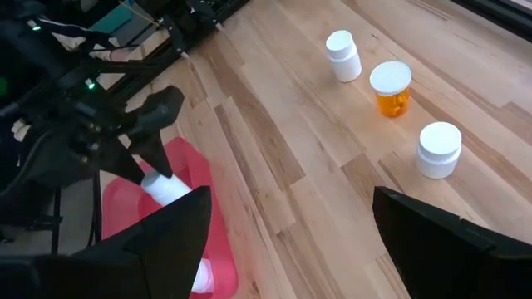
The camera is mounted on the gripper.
- Which is closest to the gripper fingers — the white cap at (391, 77) or the white bottle at (341, 46)?
= white cap
